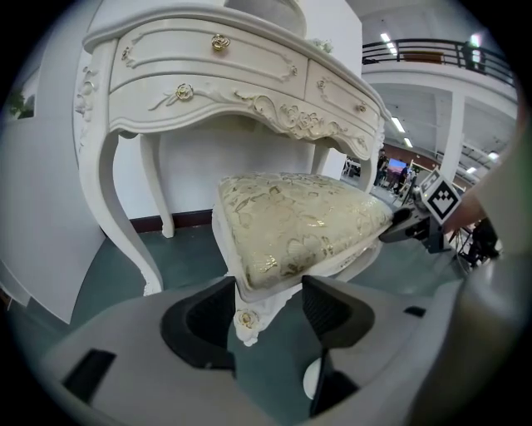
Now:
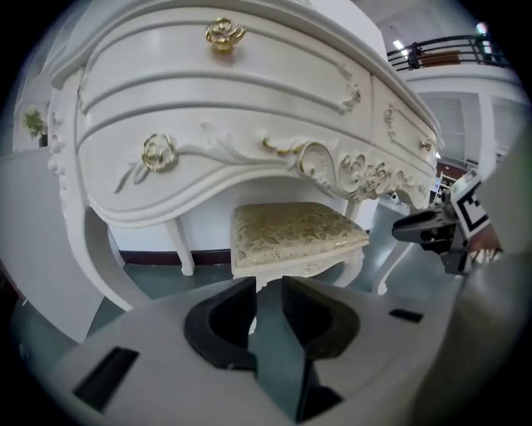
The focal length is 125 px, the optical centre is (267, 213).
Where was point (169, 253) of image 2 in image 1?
[152, 217]
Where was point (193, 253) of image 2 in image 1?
[173, 215]
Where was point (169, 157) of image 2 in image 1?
[190, 94]
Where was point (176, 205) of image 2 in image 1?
[187, 119]
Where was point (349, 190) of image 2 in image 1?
[289, 126]
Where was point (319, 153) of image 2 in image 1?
[266, 102]
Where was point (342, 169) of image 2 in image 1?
[282, 112]
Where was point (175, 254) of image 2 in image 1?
[156, 218]
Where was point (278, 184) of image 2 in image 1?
[250, 148]
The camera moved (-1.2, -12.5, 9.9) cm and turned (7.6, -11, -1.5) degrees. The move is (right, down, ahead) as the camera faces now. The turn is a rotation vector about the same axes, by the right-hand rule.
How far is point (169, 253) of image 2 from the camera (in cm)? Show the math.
Match in image 1: (152, 217)
Lens distortion: too large to triangulate
Depth ≈ 57.1 cm
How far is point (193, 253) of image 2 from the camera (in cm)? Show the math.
Match in image 1: (173, 215)
Lens distortion: too large to triangulate
Depth ≈ 60.6 cm
